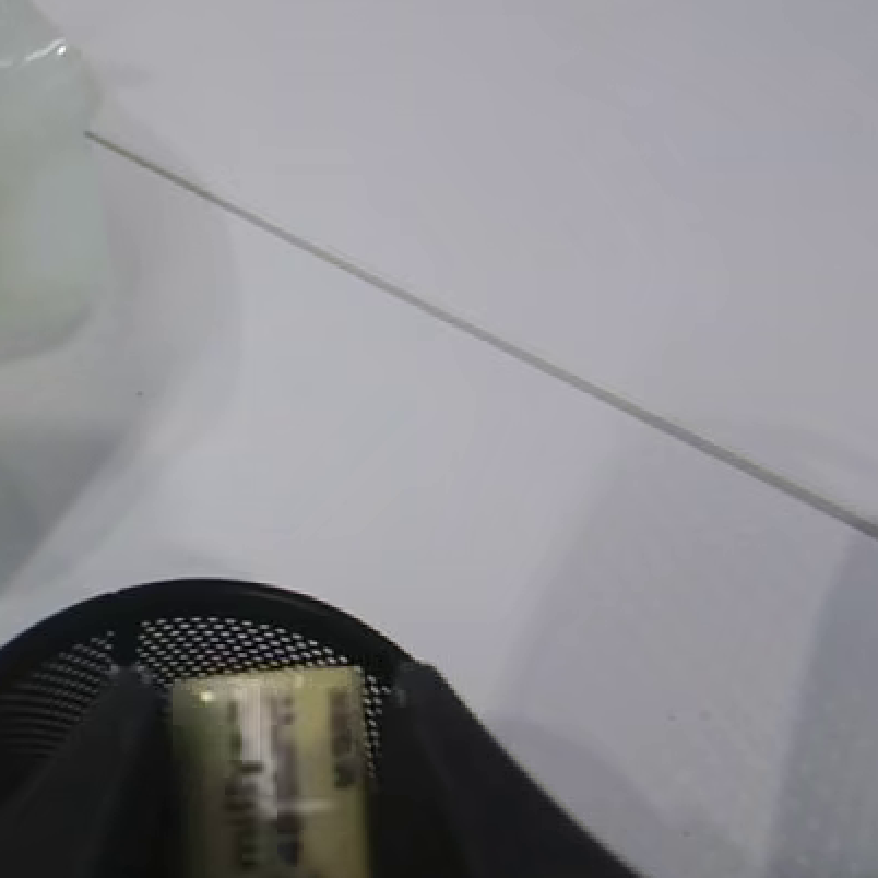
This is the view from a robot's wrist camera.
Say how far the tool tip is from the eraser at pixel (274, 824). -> Roughly 0.6 in.
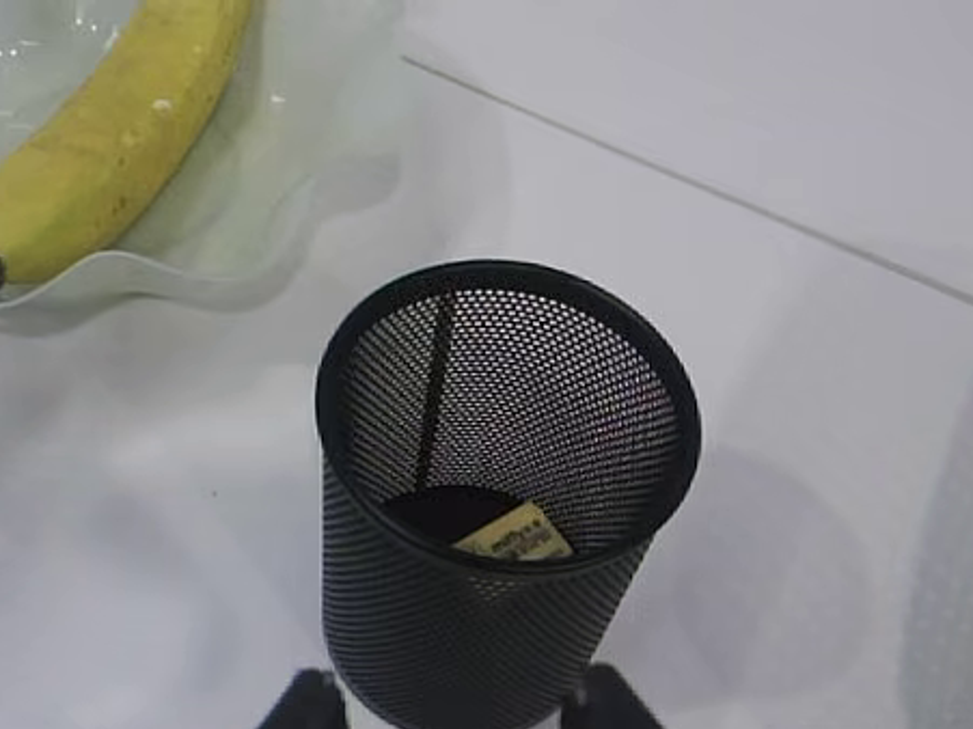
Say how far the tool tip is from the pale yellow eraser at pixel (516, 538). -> Roughly 7.3 in.
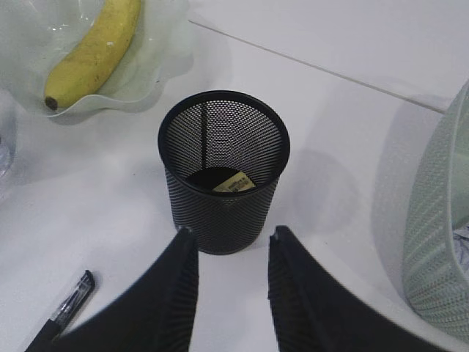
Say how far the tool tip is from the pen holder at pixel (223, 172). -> Roughly 8.0 in.
